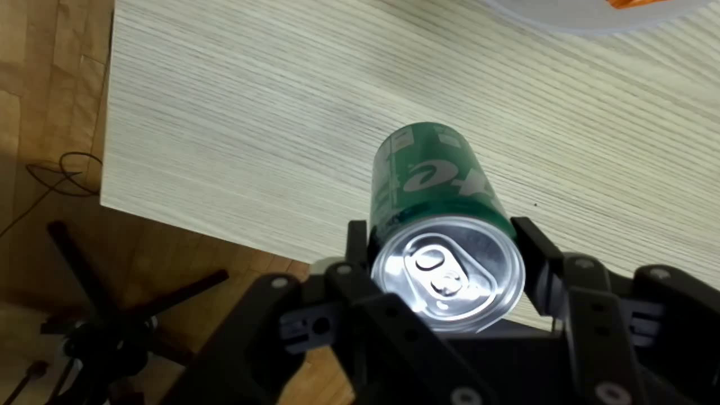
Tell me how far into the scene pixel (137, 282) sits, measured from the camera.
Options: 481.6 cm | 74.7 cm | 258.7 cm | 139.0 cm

139.0 cm

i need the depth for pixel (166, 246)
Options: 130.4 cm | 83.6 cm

130.4 cm

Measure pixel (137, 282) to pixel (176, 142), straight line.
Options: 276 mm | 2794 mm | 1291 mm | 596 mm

1291 mm

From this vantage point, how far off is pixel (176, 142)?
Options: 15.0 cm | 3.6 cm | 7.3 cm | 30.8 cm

30.8 cm

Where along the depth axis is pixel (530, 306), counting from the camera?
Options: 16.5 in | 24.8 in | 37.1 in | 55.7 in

16.5 in

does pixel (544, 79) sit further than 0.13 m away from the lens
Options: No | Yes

Yes

